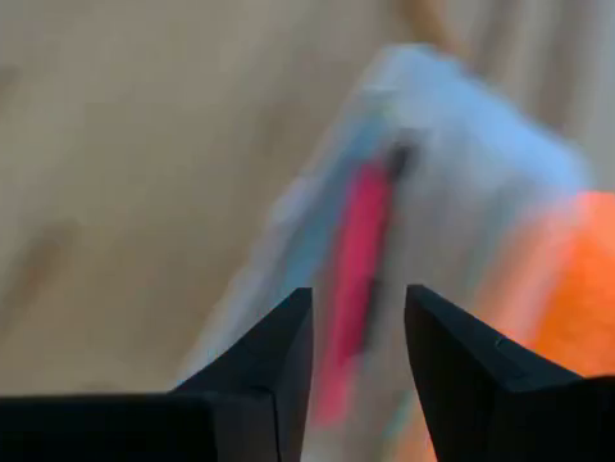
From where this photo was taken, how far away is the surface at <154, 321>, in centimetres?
Around 20.0 cm.

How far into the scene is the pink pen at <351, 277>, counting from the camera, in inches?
Around 8.8 in.

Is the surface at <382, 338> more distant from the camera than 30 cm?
No.

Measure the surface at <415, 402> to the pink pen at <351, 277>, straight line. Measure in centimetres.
Around 7.7 cm.

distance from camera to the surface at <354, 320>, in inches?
Around 8.7 in.

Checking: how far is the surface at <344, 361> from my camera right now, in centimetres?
Around 21.7 cm.

